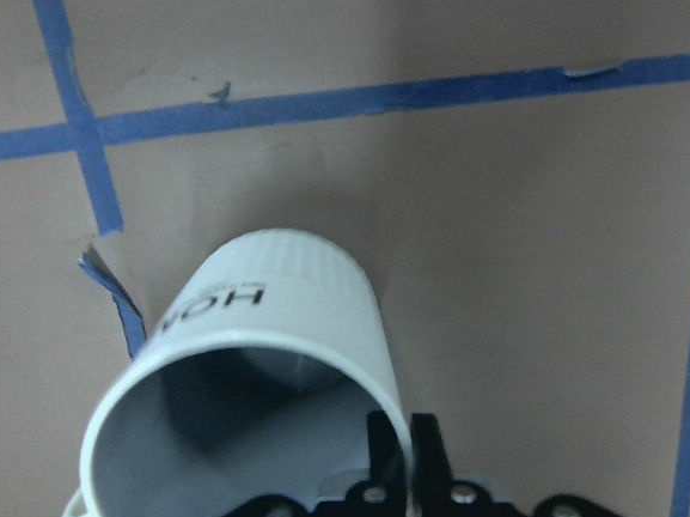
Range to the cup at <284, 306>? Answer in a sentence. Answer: That's 14.1 centimeters.
